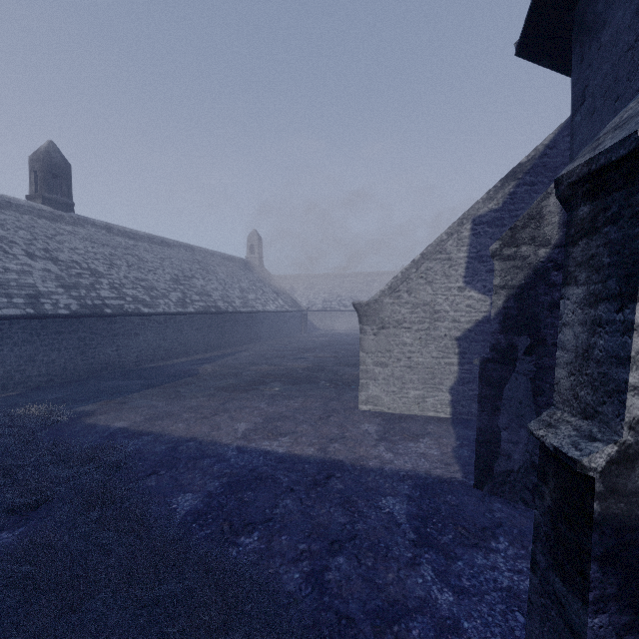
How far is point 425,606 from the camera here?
3332mm

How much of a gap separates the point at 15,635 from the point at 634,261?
5.55 metres

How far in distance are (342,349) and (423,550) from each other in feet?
64.9

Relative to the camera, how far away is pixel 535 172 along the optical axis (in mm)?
8297

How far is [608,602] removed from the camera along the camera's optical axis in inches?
73.5

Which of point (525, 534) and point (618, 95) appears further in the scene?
point (525, 534)

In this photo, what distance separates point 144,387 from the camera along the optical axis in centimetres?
1255

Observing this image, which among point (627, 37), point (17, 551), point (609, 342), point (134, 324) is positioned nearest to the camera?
point (609, 342)

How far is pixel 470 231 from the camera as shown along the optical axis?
875 centimetres

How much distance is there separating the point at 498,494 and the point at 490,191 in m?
7.41

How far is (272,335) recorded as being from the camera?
104ft

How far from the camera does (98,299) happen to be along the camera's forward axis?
1560cm

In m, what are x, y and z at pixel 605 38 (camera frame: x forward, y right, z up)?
(3.76, 3.37, 3.31)

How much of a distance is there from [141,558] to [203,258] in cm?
2890

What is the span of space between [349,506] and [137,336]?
15903mm

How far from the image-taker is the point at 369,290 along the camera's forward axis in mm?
49000

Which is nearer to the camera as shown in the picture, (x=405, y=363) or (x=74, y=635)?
(x=74, y=635)

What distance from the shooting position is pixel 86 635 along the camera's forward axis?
104 inches

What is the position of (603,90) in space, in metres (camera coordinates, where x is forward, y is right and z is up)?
(3.79, 3.37, 2.72)

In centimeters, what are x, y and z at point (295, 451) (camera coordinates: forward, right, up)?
(693, -53, -287)

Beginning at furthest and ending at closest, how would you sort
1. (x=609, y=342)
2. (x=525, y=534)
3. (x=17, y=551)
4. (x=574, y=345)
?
(x=525, y=534) → (x=17, y=551) → (x=574, y=345) → (x=609, y=342)

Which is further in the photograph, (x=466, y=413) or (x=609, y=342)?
(x=466, y=413)

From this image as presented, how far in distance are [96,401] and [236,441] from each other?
638cm
